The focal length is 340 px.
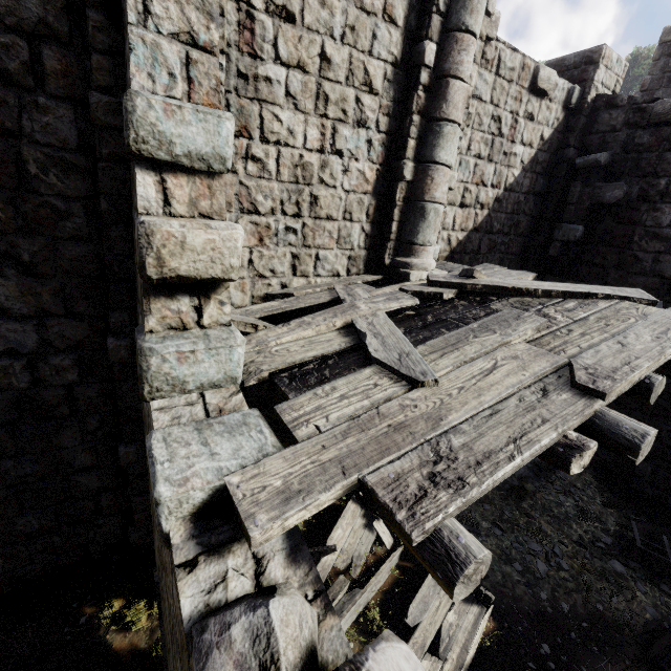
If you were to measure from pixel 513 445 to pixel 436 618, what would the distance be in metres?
4.31

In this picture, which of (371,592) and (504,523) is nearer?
(371,592)

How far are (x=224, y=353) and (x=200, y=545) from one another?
1.48m

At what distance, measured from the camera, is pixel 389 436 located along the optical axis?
7.90 feet

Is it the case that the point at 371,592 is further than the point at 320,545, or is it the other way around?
the point at 320,545

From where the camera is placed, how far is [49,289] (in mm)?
3973

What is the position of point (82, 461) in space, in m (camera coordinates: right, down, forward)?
(-3.65, 1.82, 4.83)

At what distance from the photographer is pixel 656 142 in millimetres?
6844

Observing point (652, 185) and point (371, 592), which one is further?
point (652, 185)

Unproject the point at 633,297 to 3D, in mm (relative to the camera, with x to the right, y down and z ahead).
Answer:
(4251, -545, 4781)

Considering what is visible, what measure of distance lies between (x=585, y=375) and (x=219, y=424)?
3.13 m

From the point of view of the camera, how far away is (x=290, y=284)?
5.63 meters

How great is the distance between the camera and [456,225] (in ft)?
23.7

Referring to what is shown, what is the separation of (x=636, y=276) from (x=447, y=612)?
7.58m

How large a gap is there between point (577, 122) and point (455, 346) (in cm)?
795

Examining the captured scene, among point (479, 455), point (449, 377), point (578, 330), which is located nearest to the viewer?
point (479, 455)

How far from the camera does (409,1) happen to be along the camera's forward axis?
5070 mm

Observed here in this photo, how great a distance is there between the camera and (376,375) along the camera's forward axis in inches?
120

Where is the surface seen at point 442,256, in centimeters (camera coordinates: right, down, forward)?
(235, -173, 733)

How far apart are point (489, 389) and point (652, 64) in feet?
48.2

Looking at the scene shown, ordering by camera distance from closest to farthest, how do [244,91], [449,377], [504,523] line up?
1. [449,377]
2. [244,91]
3. [504,523]

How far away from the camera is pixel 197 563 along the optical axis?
1.90 meters

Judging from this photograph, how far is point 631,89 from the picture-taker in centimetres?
3241
